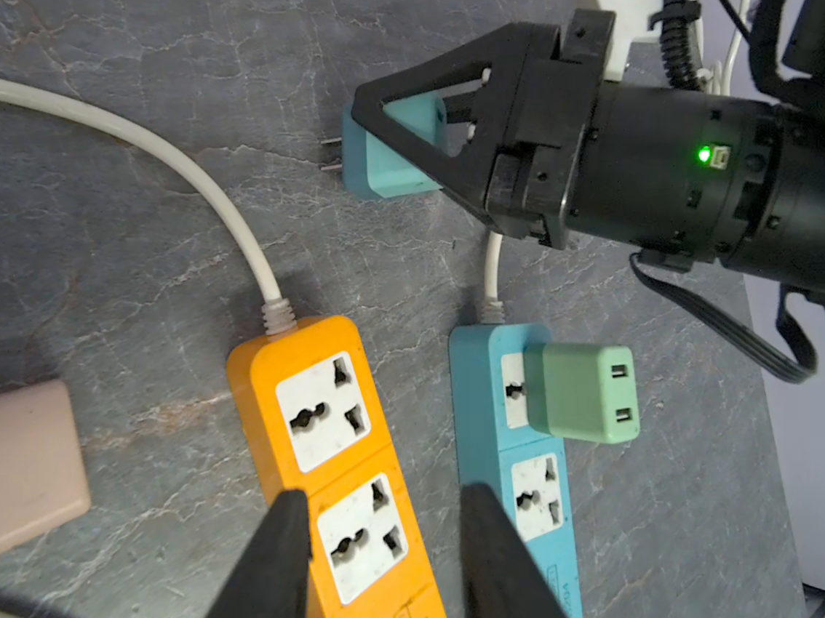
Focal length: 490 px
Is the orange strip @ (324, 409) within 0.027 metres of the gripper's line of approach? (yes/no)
No

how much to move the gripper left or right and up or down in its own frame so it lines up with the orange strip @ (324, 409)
Left by 19 millimetres / down by 59 millimetres

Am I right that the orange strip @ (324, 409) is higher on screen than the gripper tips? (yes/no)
Yes

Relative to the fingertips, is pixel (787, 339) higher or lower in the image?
Higher

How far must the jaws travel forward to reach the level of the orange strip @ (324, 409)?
87 millimetres

